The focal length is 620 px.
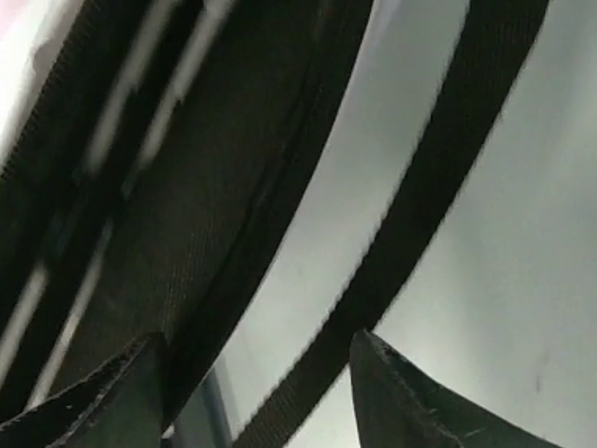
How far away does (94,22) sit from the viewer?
0.175 metres

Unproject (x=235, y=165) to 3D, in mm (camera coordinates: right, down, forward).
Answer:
(-19, -17, 176)

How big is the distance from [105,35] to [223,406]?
272mm

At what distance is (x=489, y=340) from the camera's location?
26.0cm

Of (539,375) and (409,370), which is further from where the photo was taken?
(539,375)

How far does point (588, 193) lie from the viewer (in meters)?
0.233

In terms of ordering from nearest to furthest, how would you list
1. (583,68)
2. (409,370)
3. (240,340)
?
(409,370) < (583,68) < (240,340)

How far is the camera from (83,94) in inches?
7.07

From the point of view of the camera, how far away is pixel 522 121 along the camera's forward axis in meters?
0.250

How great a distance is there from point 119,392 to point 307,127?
0.092 m

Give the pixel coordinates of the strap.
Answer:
[383,285]

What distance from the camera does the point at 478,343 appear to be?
26.4 cm

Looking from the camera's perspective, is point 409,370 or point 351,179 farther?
point 351,179

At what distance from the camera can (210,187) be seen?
18.0 centimetres

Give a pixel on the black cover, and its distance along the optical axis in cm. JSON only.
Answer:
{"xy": [179, 129], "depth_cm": 19.3}

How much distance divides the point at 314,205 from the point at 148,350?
219mm

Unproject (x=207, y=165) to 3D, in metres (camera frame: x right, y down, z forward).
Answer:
(-0.028, -0.018, 0.183)

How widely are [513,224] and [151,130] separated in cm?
15.0

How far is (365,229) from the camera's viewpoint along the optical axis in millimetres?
309
